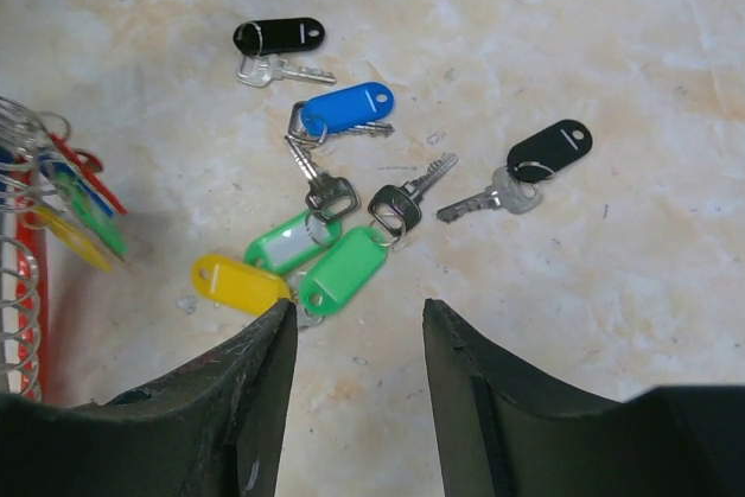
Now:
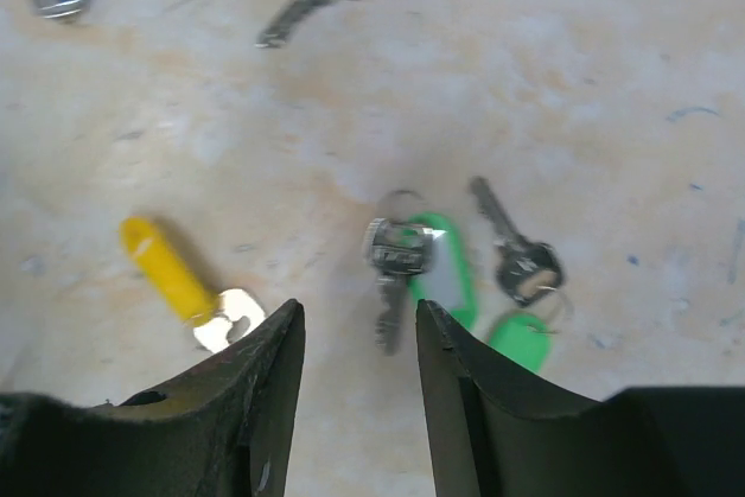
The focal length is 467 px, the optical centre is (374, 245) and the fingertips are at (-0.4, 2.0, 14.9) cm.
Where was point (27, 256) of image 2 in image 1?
[186, 295]
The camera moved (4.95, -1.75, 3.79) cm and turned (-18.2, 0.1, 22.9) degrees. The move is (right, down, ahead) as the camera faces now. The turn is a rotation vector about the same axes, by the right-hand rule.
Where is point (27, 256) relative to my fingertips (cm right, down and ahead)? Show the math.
Same point in image 1: (186, 295)
Lens distortion: small
Corrected for the turn = (186, 295) rotated by (18.2, -0.1, -22.9) degrees = (191, 219)
Parallax in x = 191 - 27 = 164 px
Pixels from centre = 191 - 374 = -183 px
Depth = (focal length × move right - pixels from centre × move ahead) / parallax = (467 × 4.95 - (-183) × 3.79) / 164 = (2311.65 - (-693.57)) / 164 = 3005.22 / 164 = 18.3 cm
Right of the camera ≈ -13.8 cm
Down from the camera ≈ 0.4 cm
From the fingertips = (right, down, depth) - fingertips = (-13.8, 0.4, 18.3) - (-0.4, 2.0, 14.9) = (-13.4, -1.6, 3.4) cm
Between the fingers? no
